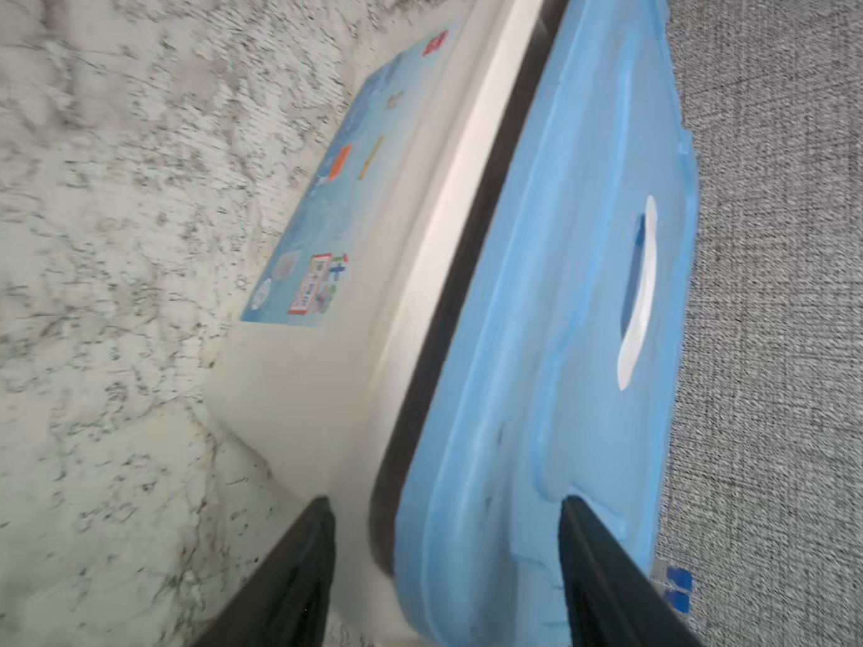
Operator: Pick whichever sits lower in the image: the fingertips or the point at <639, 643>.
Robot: the point at <639, 643>
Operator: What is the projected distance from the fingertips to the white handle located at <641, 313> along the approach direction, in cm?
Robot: 13.0 cm
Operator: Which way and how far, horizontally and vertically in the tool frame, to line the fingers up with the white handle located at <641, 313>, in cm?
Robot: 10.4 cm right and 2.8 cm down
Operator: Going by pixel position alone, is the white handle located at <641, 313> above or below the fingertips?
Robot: above
